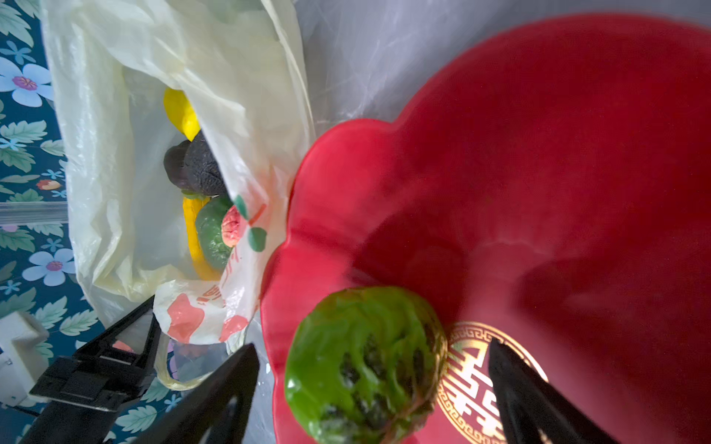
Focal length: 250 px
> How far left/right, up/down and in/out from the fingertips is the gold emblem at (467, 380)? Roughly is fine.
Estimate: 0.05 metres right, 0.04 metres down and 0.02 metres forward.
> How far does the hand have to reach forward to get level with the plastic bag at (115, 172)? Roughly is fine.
About 0.16 metres along the axis.
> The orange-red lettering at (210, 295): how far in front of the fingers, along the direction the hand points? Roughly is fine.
0.11 metres from the fingertips.
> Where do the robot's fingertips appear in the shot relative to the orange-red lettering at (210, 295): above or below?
In the shot, the robot's fingertips are below the orange-red lettering at (210, 295).
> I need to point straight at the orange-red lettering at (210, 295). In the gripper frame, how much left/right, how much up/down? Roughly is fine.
Aligning the claw with the orange-red lettering at (210, 295) in gripper coordinates takes 0.14 metres left and 0.08 metres down.
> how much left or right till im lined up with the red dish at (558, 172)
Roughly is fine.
Probably 0.06 metres right.
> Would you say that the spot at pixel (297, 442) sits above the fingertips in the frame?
No.
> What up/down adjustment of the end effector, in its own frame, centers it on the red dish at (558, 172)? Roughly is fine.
Nudge it 0.06 metres up.
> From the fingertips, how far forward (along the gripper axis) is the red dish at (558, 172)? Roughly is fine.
It's 0.02 metres.
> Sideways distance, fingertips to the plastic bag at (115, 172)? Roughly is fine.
It's 0.23 metres left.
